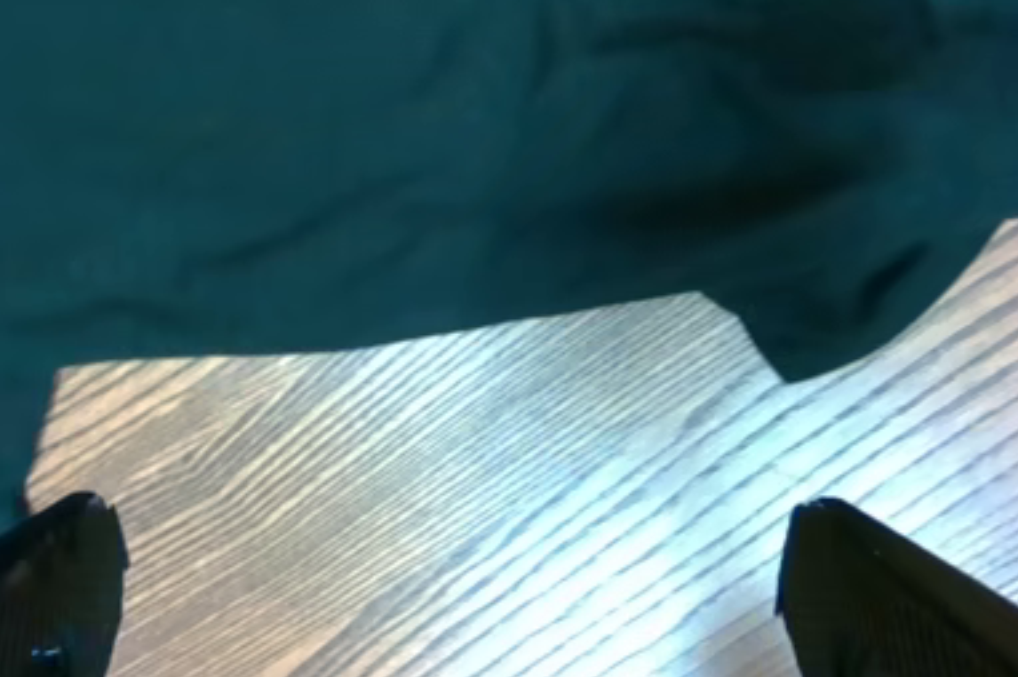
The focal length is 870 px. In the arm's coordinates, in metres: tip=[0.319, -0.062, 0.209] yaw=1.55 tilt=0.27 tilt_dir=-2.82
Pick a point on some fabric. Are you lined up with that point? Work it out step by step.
Fabric: at (171, 51)
Going straight down, the gripper lands at: (510, 215)
Error right in the image ≈ -0.124 m
Error up in the image ≈ 0.056 m
Image right, in the arm's axes = (cos(yaw), sin(yaw)) = (cos(1.55), sin(1.55)) = (0.021, 1.000)
Image up, in the arm's axes = (-sin(yaw), cos(yaw)) = (-1.000, 0.021)
Move = error right × image right + error up × image up = -0.124 × (0.021, 1.000) + 0.056 × (-1.000, 0.021) = (-0.059, -0.123) m
Target = tip + move = (0.319, -0.062) + (-0.059, -0.123) = (0.260, -0.185) m
Distance to move = √((-0.059)² + (-0.123)²) = 0.136 m
Lined up (within 0.02 m)? 0.136 ≥ 0.02, so no
